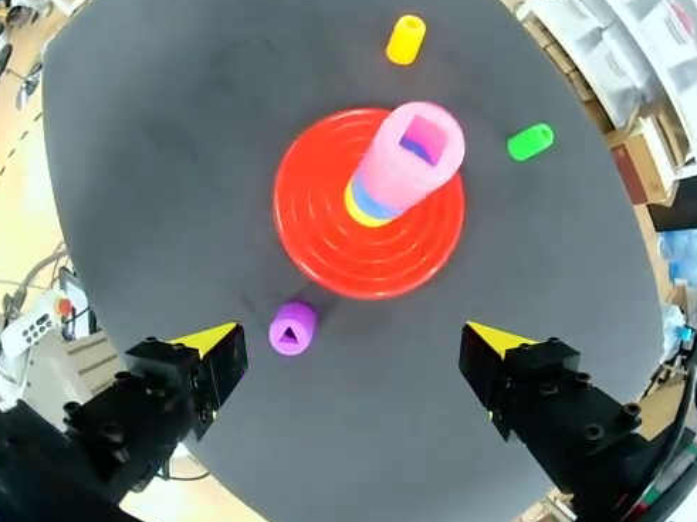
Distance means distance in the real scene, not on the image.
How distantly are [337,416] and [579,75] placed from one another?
5.666 feet

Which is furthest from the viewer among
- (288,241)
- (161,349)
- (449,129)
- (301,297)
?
(301,297)

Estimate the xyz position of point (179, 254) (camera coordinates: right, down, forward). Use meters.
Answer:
(-0.164, -0.002, 0.260)

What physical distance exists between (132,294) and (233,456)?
0.211 meters

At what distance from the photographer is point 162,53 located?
24.4cm

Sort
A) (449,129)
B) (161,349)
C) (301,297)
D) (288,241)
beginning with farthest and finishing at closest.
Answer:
(301,297), (288,241), (449,129), (161,349)

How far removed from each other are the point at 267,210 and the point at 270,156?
0.166 feet

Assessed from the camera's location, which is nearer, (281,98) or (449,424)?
(281,98)

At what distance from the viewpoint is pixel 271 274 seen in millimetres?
265

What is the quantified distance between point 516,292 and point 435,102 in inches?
8.42

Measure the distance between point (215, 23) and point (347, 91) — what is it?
19.5cm

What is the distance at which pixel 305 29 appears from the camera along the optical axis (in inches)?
9.92

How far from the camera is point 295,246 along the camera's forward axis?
245mm

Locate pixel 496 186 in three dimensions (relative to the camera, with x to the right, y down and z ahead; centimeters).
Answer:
(14.9, -7.2, 27.1)

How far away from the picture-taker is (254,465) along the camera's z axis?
27.6 centimetres

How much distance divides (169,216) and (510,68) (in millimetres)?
414

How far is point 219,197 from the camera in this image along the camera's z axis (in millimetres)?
259

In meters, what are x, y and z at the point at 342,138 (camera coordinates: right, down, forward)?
(-0.006, -0.104, 0.240)

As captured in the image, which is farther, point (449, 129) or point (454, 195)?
point (454, 195)

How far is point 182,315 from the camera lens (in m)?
0.264

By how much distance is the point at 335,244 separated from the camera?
0.799ft

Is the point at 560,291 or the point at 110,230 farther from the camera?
the point at 560,291

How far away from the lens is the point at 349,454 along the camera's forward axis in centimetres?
27.9
